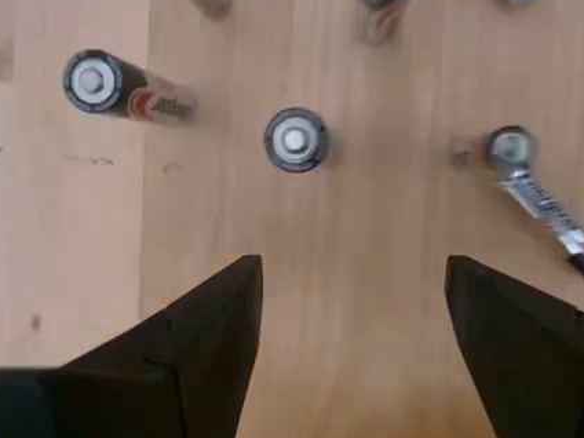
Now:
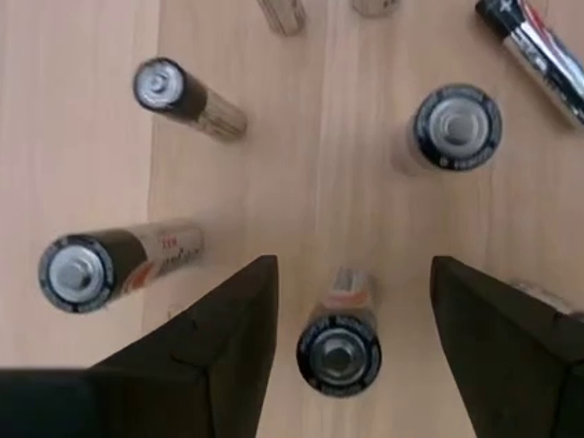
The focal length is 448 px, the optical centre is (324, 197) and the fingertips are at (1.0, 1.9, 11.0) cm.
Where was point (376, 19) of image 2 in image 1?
out of view
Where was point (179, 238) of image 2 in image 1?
[174, 89]
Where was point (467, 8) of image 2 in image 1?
out of view
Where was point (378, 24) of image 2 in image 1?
out of view
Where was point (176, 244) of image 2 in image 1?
[172, 91]
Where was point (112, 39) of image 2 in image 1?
out of view
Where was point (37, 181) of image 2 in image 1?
[50, 52]
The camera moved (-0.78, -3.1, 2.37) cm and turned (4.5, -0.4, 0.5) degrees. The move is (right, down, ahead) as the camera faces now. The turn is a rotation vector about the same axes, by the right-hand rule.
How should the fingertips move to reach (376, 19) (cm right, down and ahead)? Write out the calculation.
Same point in image 1: out of view, so can't triangulate
Estimated depth ≈ 12.2 cm
Right of the camera = (x - centre x) × depth / focal length = (376 - 324) × 12.2 / 448 = 1.4 cm
Down from the camera = (y - centre y) × depth / focal length = (19 - 197) × 12.2 / 448 = -4.8 cm
From the fingertips = (right, down, depth) - fingertips = (1.4, -4.8, 12.2) - (1.0, 1.9, 11.0) = (0.4, -6.7, 1.2) cm
Is that point where the fingertips would close? no
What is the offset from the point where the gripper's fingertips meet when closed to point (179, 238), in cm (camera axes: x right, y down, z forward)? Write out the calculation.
Same point in image 1: (174, 89)
Lens distortion: small
With the camera's turn undone = (174, 89) rotated by (-4.5, 0.4, -0.5) degrees = (179, 127)
Disparity in y = 127 - 238 = -111 px
Pixels from centre = 127 - 197 = -70 px
Depth = (focal length × move down - pixels from centre × move ahead) / disparity = (448 × (-3.1) - (-70) × 2.37) / (-111) = (-1388.8 - (-165.9)) / (-111) = -1222.9 / (-111) = 11.0 cm
Right of the camera = (x - centre x) × depth / focal length = (179 - 324) × 11.0 / 448 = -3.6 cm
Down from the camera = (y - centre y) × depth / focal length = (238 - 197) × 11.0 / 448 = 1.0 cm
From the fingertips = (right, down, depth) - fingertips = (-3.6, 1.0, 11.0) - (1.0, 1.9, 11.0) = (-4.6, -0.9, 0.0) cm
Is that point where the fingertips would close? maybe
